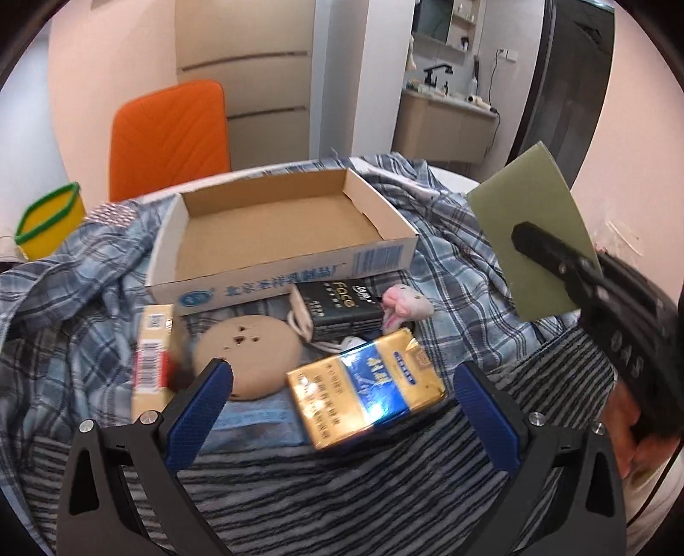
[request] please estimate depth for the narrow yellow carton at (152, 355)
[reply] 12.5 centimeters
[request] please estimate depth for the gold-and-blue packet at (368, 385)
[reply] 14.8 centimeters
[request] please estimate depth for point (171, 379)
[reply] 12.9 centimeters
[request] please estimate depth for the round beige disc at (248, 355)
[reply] 16.7 centimeters
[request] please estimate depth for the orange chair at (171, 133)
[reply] 44.2 centimeters
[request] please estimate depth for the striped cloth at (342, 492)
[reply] 11.1 centimeters
